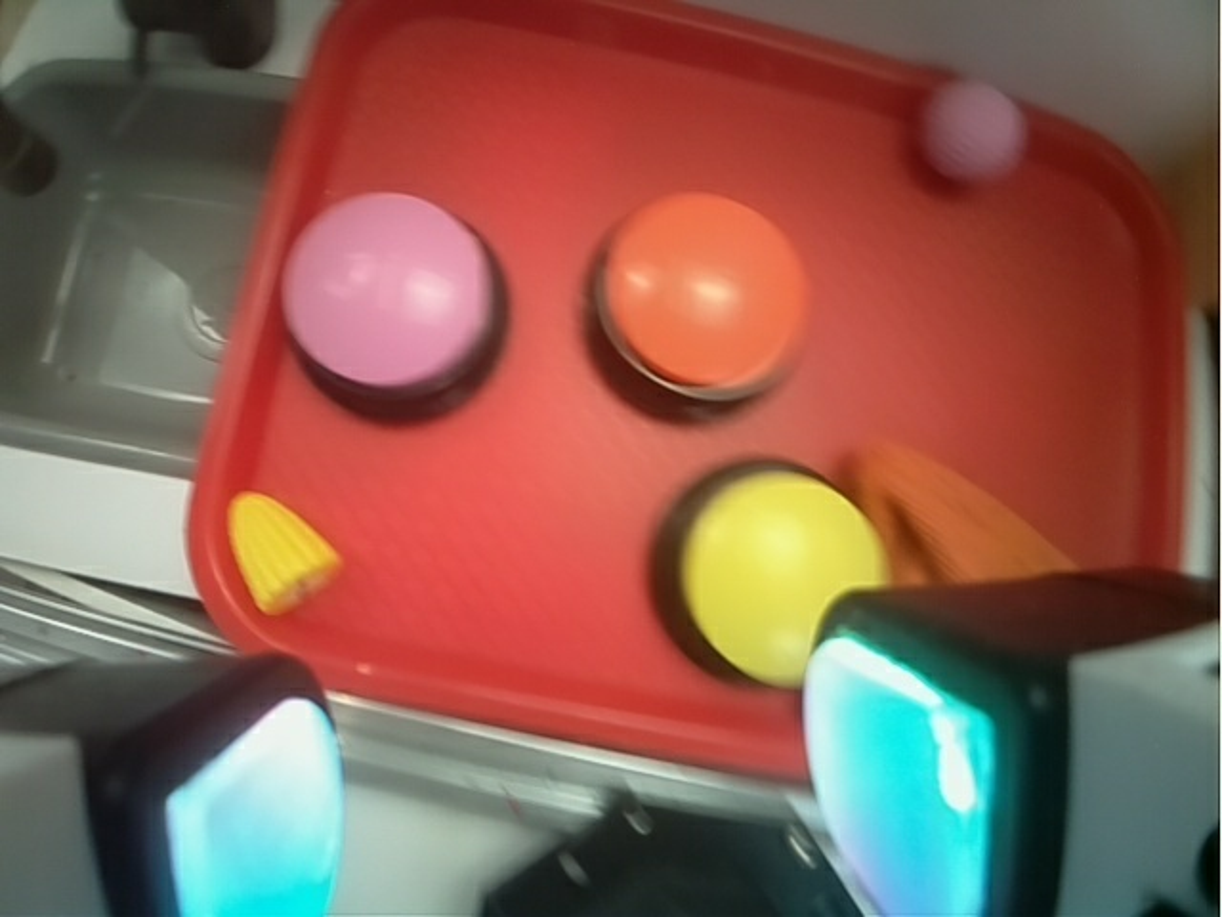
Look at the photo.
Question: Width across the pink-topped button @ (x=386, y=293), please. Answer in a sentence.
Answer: The real width of the pink-topped button @ (x=386, y=293) is roughly 7.8 cm.

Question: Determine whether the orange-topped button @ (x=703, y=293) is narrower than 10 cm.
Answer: Yes

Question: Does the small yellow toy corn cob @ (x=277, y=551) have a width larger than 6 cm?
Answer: No

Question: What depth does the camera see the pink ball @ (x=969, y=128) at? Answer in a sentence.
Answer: The picture puts the pink ball @ (x=969, y=128) at a depth of 25.9 cm.

